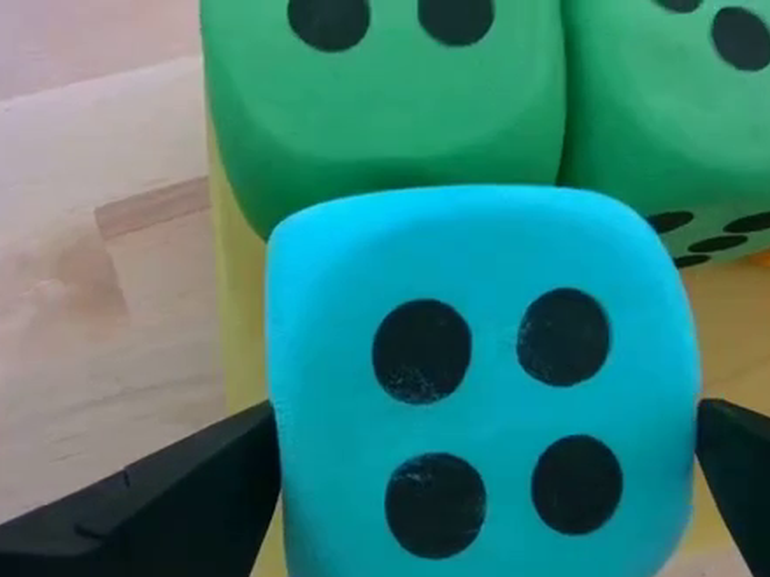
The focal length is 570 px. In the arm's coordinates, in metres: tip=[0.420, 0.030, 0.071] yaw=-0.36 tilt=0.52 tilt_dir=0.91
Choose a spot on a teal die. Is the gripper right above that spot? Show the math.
Teal die: pixel (476, 404)
Where the gripper would land: (497, 419)
Gap right in the image: about -0.007 m
Gap up in the image: about 0.003 m
Image right, in the arm's axes = (cos(yaw), sin(yaw)) = (cos(-0.36), sin(-0.36)) = (0.936, -0.352)
Image up, in the arm's axes = (-sin(yaw), cos(yaw)) = (0.352, 0.936)
Move = gap right * image right + gap up * image up = -0.007 * (0.936, -0.352) + 0.003 * (0.352, 0.936) = (-0.005, 0.005) m
Target = tip + move = (0.420, 0.030) + (-0.005, 0.005) = (0.415, 0.035) m
Length of the move = sqrt((-0.005)^2 + 0.005^2) = 0.007 m
Lined up (within 0.02 m)? 0.007 < 0.02, so yes
